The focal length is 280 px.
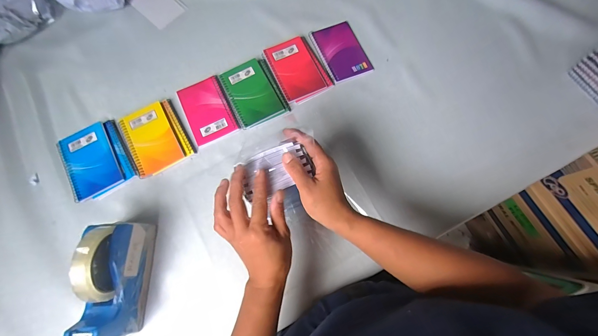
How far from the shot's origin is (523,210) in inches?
34.29

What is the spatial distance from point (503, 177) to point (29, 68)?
93.6cm

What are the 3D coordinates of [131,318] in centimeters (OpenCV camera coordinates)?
(-24.5, 22.0, 41.2)

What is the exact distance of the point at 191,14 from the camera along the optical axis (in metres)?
0.61

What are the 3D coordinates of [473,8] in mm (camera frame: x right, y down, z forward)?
(362, -331, 583)

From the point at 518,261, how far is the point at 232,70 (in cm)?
118.5

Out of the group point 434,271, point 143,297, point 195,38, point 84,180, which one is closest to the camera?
point 434,271

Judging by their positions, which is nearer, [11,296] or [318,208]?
[318,208]

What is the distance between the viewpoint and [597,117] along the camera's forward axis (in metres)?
0.51

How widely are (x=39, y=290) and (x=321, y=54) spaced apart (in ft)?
2.08

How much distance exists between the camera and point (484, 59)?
551 mm

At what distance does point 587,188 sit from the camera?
0.67 m

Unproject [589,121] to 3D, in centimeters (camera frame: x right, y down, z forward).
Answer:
(53.5, -8.6, 51.8)

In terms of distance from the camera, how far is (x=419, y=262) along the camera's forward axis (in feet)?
1.01

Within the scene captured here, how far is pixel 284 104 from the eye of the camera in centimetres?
53.0

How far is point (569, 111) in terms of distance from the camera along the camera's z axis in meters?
0.52

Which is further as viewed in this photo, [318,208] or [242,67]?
[242,67]

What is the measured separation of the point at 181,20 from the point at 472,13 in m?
0.61

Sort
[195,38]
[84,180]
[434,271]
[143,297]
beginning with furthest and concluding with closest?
[195,38] > [84,180] > [143,297] > [434,271]

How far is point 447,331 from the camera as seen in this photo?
0.21 meters

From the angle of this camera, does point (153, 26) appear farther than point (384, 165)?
Yes

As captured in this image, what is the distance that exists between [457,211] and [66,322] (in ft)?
2.14

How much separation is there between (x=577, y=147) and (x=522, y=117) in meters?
0.10
